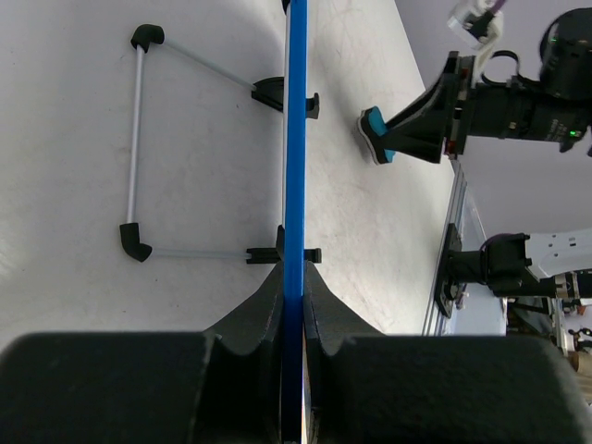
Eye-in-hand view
Which of point column 244, row 147 and point column 287, row 254 is at the front, depth-wise? -> point column 287, row 254
Depth of point column 517, row 251 from the viewer? -> 612 mm
Point column 176, row 124 and point column 363, row 32: how much farther off is the second one? -> 257 mm
In this image, is point column 315, row 288 over 60 mm away from the camera? -> yes
Does point column 241, row 26 fall at a range of less than 500 mm from the camera? -> yes
Give me the direct distance from point column 315, row 288 to point column 176, row 124. -> 201 mm
Calculate the distance from point column 363, row 32 to point column 244, row 147. -> 328 mm
